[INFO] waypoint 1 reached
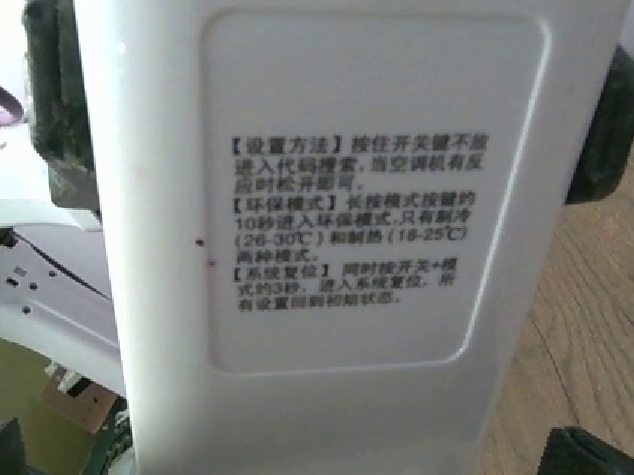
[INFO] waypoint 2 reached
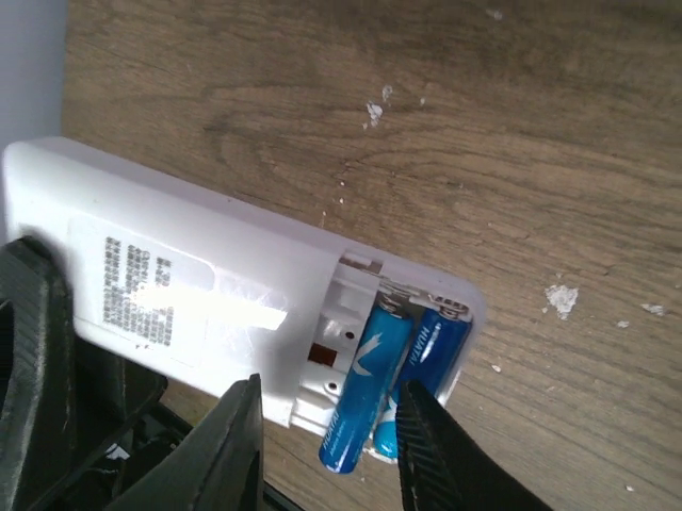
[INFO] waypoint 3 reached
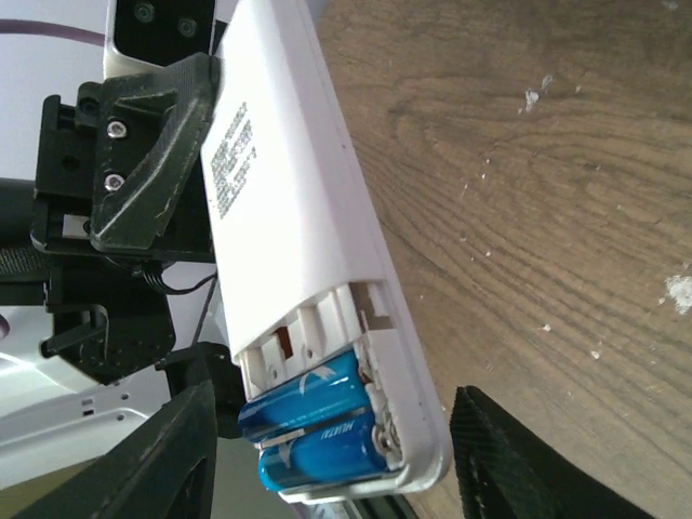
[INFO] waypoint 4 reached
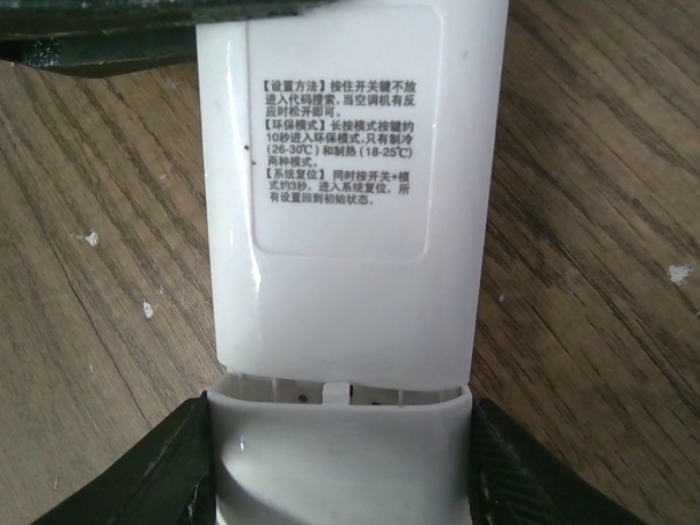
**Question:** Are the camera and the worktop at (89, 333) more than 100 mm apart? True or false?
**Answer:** true

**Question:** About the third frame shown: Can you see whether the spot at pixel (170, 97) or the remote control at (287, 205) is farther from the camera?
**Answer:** The spot at pixel (170, 97) is deeper.

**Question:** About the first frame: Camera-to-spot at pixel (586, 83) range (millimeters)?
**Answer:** It's 62 mm away.

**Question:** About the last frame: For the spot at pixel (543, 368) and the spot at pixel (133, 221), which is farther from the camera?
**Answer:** The spot at pixel (133, 221) is the farther one.

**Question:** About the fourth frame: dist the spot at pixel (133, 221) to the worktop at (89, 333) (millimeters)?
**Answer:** Estimated: 41 mm.

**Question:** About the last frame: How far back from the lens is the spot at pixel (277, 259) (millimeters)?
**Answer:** The depth is 81 mm.

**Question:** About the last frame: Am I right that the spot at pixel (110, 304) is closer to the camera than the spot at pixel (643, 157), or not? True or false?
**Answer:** false

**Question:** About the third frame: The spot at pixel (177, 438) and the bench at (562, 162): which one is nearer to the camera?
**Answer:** That's the spot at pixel (177, 438).

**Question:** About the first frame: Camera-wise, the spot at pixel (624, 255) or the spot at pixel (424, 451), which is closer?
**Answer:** The nearer one is the spot at pixel (424, 451).

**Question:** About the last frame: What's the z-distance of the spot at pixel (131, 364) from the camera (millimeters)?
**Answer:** It's 143 mm away.

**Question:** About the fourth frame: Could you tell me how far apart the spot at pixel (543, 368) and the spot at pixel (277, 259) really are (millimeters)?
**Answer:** The distance is about 67 mm.

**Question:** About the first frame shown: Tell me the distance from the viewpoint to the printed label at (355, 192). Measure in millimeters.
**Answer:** The camera is 62 mm from the printed label at (355, 192).

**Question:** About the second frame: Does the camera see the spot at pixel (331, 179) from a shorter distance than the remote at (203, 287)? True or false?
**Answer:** false

